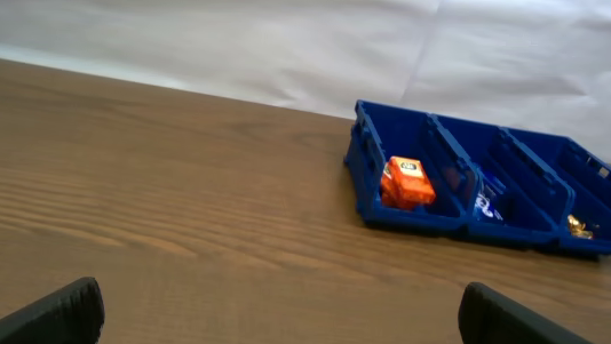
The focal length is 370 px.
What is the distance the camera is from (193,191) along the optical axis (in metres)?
0.38

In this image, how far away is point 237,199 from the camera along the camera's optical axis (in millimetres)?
386

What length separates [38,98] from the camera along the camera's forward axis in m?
0.46

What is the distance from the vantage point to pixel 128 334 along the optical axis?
240 mm

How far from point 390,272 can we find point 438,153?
0.16 metres

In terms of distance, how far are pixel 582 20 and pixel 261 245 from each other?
557mm

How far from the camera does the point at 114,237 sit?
30.5 centimetres

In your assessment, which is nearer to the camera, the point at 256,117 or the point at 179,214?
the point at 179,214

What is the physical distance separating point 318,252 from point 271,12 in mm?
353

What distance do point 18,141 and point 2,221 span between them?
136mm

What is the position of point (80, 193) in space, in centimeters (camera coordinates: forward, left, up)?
(33.7, 21.6, -2.1)

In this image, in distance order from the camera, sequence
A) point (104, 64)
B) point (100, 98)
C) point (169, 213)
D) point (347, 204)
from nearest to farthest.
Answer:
point (169, 213) < point (347, 204) < point (100, 98) < point (104, 64)

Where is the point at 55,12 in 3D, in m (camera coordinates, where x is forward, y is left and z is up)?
(0.511, 0.369, 0.237)

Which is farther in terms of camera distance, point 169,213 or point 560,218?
point 560,218

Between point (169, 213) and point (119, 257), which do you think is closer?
point (119, 257)

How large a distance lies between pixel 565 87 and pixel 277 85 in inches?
17.63

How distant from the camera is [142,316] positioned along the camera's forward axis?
25.4 cm

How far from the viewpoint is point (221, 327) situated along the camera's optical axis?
0.26m

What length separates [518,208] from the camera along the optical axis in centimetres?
44.7

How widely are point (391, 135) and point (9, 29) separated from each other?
23.11 inches

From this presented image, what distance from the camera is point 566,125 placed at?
642 mm

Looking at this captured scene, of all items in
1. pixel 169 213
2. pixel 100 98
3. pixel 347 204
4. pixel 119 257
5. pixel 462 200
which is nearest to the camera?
pixel 119 257

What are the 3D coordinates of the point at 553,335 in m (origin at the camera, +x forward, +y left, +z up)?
(0.071, -0.045, -0.030)
